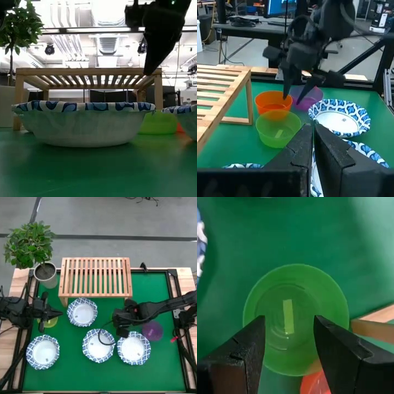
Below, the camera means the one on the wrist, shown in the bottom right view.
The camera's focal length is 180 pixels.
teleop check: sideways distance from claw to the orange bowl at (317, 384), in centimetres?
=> 3.3 centimetres to the right.
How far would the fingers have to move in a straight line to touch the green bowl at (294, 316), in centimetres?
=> roughly 12.6 centimetres
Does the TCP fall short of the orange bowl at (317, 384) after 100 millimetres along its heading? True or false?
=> false
